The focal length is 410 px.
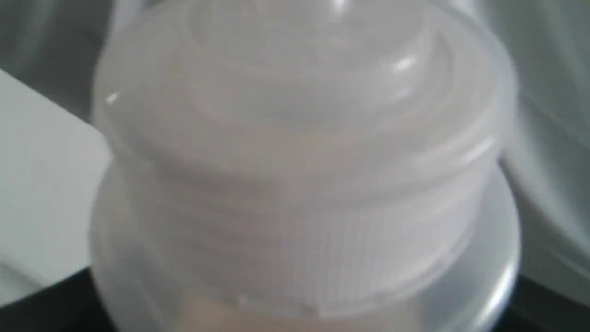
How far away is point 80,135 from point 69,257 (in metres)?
0.160

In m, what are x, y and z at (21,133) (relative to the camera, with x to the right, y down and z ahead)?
(-0.295, -0.025, 0.448)

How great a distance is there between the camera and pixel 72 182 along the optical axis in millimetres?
442

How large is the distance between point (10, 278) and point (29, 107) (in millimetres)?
212

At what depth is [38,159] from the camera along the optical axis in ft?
1.437

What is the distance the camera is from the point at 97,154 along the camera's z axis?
1.587 ft

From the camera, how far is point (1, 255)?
0.358m

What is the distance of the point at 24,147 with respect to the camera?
1.438ft

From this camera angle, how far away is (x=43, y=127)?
0.467 metres

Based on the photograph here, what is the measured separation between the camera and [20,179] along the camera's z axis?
41.4 cm

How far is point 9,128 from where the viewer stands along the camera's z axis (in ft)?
1.453

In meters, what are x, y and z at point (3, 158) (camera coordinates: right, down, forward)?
(-0.294, 0.003, 0.418)

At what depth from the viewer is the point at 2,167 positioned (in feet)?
1.351

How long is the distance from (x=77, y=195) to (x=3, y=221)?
71mm

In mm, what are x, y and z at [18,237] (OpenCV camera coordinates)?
(-252, 74, 377)
